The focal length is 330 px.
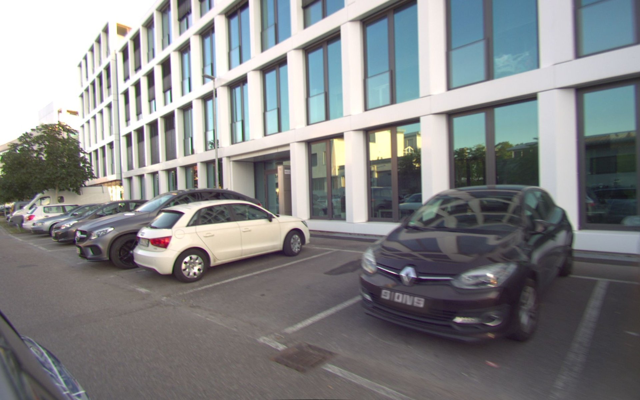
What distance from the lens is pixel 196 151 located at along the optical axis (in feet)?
59.8

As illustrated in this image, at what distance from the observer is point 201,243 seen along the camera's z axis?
20.2 feet

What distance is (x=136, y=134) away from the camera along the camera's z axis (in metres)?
25.8

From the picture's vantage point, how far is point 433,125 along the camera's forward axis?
8.75 meters

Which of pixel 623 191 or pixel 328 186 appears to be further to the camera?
pixel 328 186

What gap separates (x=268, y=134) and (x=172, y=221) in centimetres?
836

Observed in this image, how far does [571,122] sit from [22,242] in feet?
65.9

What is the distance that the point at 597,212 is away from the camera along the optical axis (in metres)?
6.83

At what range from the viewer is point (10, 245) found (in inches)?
541

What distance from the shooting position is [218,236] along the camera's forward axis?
21.0 ft

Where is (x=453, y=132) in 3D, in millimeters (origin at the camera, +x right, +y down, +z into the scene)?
(3625, -1692, 8731)

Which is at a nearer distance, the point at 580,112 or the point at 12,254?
the point at 580,112

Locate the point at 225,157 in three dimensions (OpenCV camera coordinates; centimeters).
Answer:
(-434, -193, 1612)

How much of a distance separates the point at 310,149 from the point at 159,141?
13968 mm

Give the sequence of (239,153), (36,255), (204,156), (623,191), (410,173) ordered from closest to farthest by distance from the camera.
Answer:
(623,191), (36,255), (239,153), (204,156), (410,173)

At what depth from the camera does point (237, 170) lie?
16.4 meters

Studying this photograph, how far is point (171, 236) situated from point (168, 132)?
58.3 ft

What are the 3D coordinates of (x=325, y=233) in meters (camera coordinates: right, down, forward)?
(0.36, 1.19, 11.59)

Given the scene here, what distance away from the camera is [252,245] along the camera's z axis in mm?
6921

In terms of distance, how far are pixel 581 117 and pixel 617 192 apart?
5.31 feet

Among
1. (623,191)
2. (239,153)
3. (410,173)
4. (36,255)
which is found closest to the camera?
(623,191)

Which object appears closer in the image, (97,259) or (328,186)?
(97,259)

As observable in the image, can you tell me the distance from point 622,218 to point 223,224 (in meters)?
7.80
